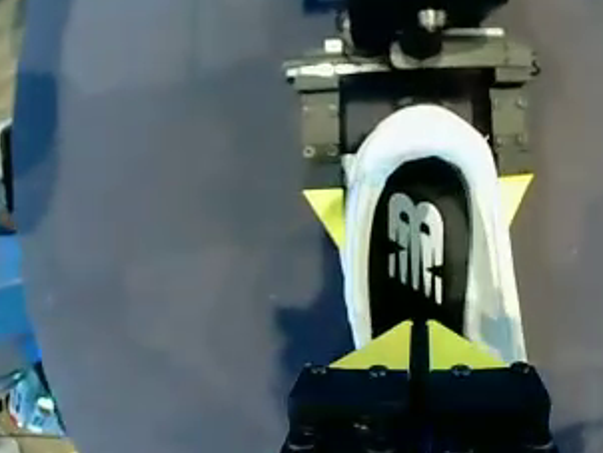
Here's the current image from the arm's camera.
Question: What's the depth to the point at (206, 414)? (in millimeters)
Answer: 289

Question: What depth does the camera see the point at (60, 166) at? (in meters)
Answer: 0.306

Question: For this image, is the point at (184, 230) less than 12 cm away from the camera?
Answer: No.

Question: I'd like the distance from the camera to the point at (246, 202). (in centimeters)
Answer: 27.3

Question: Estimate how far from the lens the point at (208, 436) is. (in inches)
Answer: 11.4

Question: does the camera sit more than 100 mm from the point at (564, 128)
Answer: Yes.

